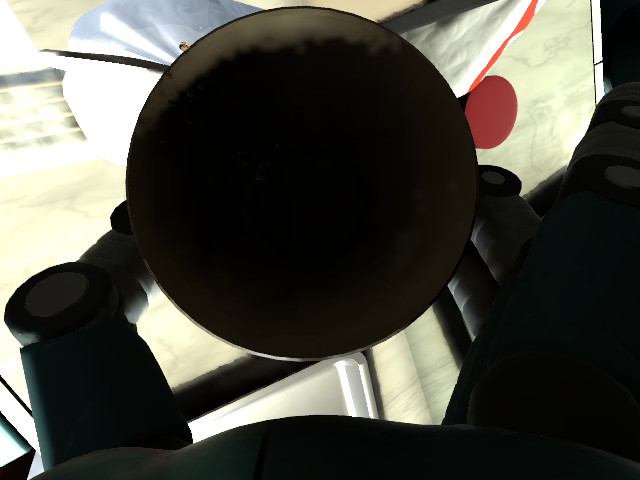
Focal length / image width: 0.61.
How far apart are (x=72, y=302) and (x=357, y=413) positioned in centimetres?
55.1

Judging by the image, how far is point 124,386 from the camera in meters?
0.08

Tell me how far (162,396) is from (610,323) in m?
0.08

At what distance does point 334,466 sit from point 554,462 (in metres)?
0.02

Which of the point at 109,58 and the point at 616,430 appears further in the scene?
the point at 109,58

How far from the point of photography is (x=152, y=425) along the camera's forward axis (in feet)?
0.24

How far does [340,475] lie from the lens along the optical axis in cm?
3.3

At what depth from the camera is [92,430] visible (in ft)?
0.23

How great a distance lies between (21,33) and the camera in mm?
331

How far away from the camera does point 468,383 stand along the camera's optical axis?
0.243ft

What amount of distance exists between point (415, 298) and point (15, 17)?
40.6cm

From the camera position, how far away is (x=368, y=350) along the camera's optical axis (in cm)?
56.8

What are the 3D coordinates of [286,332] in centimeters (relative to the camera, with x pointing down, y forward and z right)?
(2.4, 10.5, -0.9)

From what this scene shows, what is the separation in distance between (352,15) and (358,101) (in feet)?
0.13

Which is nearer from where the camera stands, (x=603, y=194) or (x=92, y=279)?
(x=603, y=194)

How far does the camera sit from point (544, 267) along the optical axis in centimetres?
6.0

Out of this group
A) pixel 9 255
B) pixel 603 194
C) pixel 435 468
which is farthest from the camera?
pixel 9 255

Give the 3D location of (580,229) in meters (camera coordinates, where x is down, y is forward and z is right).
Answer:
(-0.002, 0.064, 0.041)

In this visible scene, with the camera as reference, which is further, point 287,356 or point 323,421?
point 287,356

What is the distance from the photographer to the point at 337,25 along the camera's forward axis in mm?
94

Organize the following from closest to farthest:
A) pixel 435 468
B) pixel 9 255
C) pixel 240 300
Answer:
pixel 435 468 → pixel 240 300 → pixel 9 255

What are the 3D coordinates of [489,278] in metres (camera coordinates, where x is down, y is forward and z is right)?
(0.011, 0.117, 0.049)

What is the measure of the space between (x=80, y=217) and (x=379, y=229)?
0.33 meters
